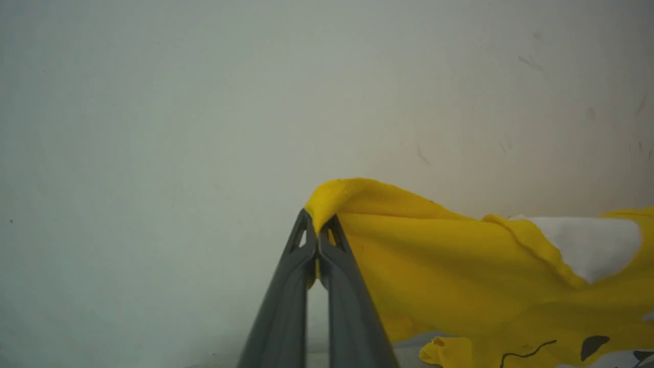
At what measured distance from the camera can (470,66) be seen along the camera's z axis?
0.267 meters

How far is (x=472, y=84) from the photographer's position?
0.895 ft

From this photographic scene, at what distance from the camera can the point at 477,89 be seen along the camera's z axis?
27.4cm

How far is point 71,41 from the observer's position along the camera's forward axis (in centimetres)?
29.9

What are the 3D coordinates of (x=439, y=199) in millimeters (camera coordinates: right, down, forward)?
(147, 27, 326)

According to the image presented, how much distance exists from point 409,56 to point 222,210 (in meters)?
0.313

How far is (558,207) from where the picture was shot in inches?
12.29

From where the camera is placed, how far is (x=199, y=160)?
0.340 m

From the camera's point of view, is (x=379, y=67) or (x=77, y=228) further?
(x=77, y=228)

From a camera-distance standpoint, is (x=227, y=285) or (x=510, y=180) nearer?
(x=510, y=180)

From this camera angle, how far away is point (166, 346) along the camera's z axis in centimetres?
50.4

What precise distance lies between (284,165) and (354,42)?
0.548 ft

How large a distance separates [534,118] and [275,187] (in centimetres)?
32.2

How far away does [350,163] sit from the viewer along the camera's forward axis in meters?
0.320

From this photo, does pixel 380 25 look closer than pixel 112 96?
Yes

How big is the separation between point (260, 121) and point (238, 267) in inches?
9.39

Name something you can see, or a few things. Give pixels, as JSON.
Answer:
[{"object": "mustard-yellow T-shirt", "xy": [460, 275]}]

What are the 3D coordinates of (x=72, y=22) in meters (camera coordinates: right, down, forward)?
(-0.315, -0.195, 0.291)
